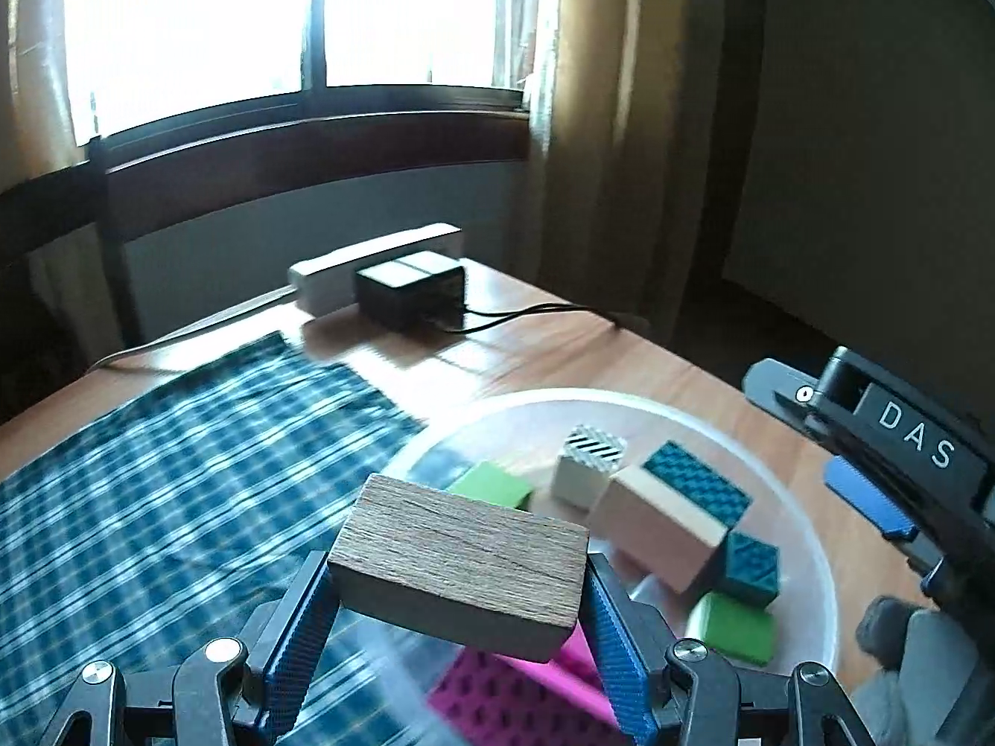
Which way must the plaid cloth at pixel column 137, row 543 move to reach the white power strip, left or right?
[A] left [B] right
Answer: B
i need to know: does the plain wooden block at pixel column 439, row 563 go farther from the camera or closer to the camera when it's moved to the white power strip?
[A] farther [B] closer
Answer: A
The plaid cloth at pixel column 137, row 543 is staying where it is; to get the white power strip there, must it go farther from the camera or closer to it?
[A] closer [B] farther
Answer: A
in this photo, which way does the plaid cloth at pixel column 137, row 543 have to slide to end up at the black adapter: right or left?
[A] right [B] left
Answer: A
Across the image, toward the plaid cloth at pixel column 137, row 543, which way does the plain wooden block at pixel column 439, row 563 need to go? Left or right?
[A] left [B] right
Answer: A
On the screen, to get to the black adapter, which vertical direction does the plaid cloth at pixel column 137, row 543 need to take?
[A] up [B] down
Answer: A
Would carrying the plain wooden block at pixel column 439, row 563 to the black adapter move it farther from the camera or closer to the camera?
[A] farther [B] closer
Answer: A
